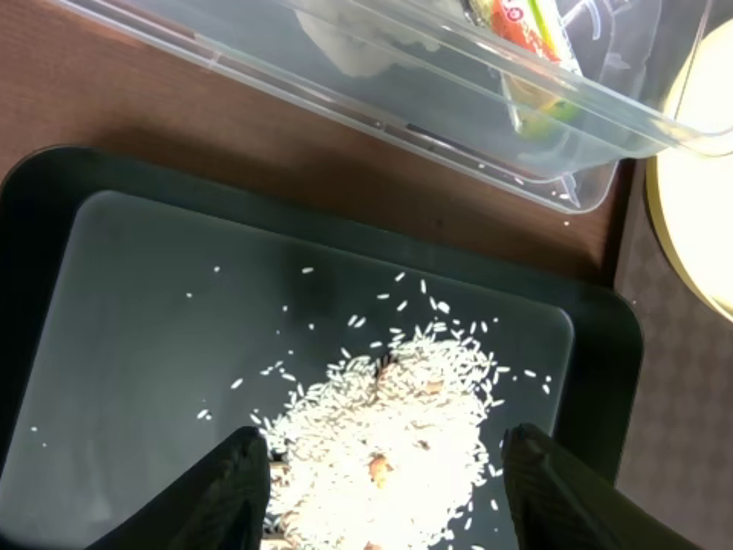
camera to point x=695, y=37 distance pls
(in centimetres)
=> ~20.1 cm.
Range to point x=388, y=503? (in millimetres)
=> ~237 mm.
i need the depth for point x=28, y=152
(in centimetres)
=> ~21.9 cm.
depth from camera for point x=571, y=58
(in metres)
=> ~0.248 m.
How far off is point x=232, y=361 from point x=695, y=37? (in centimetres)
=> ~24.4 cm.
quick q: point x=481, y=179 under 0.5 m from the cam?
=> Yes.
